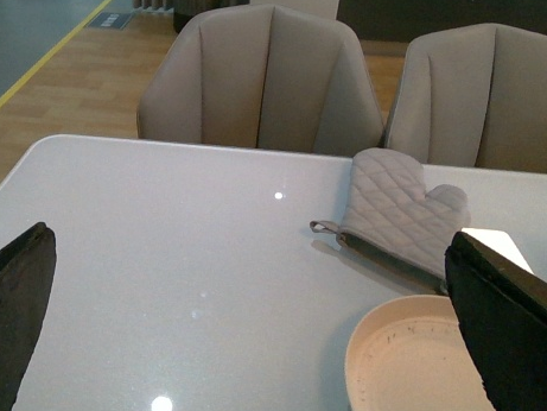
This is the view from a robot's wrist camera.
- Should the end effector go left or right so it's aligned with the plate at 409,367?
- Right
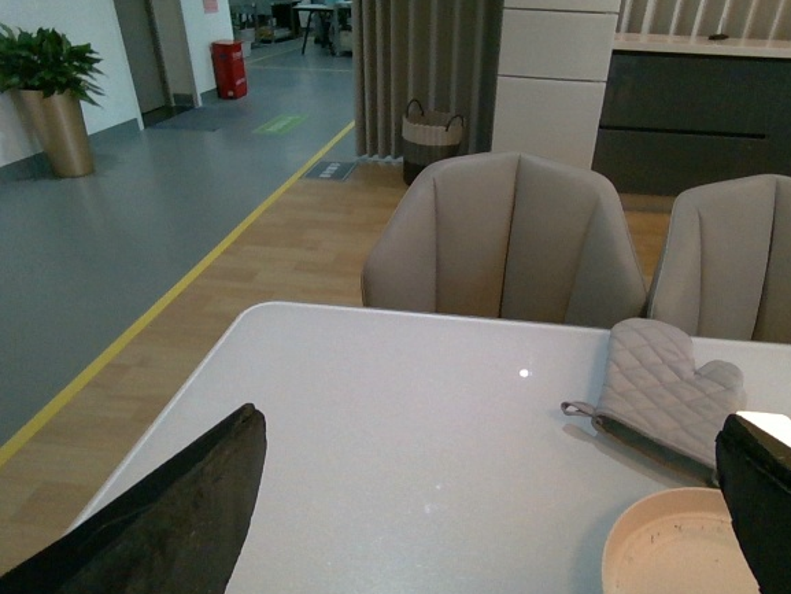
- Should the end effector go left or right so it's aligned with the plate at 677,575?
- Right
